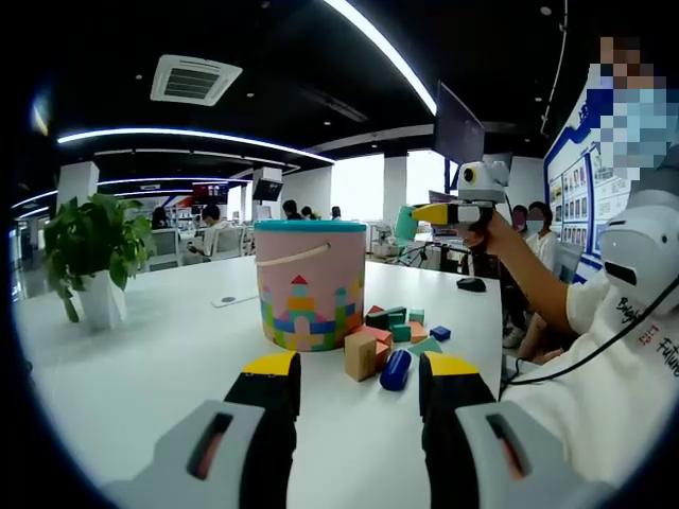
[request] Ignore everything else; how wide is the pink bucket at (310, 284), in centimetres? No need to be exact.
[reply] Around 17 centimetres across.
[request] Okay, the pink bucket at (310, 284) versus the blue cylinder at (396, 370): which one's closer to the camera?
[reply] Should be the blue cylinder.
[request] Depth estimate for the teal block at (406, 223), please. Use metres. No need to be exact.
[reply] Roughly 0.29 metres from the viewpoint.
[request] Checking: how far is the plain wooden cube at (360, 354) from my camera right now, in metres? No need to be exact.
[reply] The camera is 0.26 metres from the plain wooden cube at (360, 354).
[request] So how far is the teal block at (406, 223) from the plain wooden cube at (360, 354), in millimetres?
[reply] 180 millimetres or so.
